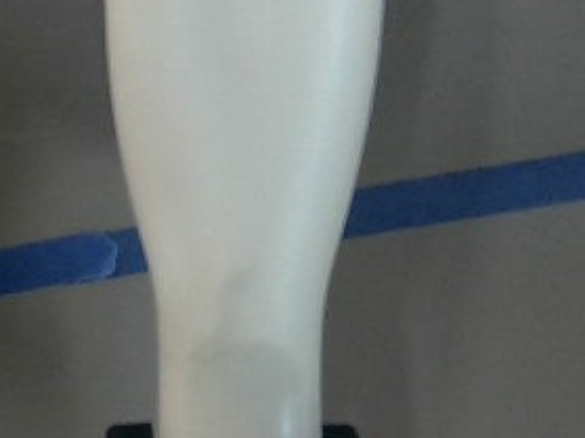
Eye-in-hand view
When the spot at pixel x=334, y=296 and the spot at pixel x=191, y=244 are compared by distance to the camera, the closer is the spot at pixel x=191, y=244.
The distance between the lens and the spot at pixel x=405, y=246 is 7.8 inches.
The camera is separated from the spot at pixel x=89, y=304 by 7.7 inches.
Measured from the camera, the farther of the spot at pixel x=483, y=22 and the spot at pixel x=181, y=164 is the spot at pixel x=483, y=22.
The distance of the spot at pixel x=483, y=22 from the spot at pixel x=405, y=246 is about 1.8 inches.
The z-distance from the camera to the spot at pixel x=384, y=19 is 7.2 inches.
